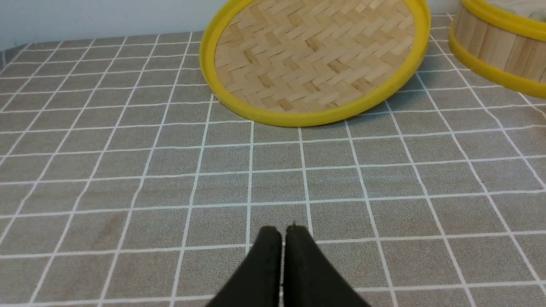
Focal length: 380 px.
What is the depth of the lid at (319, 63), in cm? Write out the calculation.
Physical span ~ 24.2 cm
Endpoints: (200, 63), (420, 63)
Span in pixels = 420 - 200 = 220 px
Distance from the camera = focal length * physical span / span in pixels = 380 * 24.2 / 220 = 41.8 cm
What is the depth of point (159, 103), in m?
0.43
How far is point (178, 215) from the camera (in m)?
0.30
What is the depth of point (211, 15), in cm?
57.2
